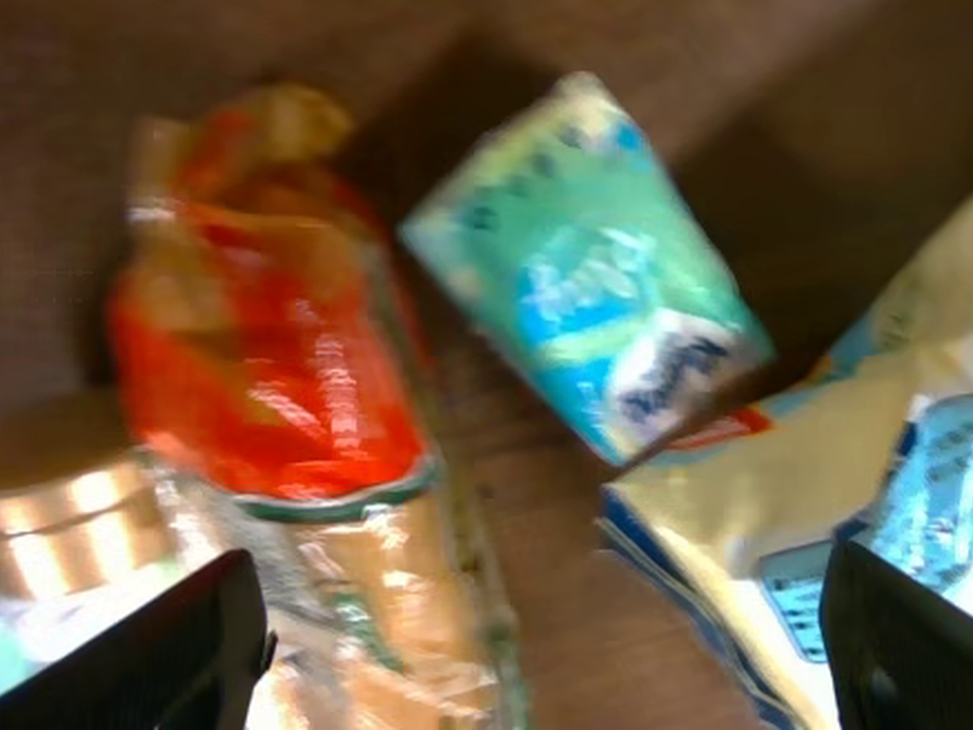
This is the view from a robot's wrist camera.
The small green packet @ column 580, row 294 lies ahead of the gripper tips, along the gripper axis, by seven centimetres.
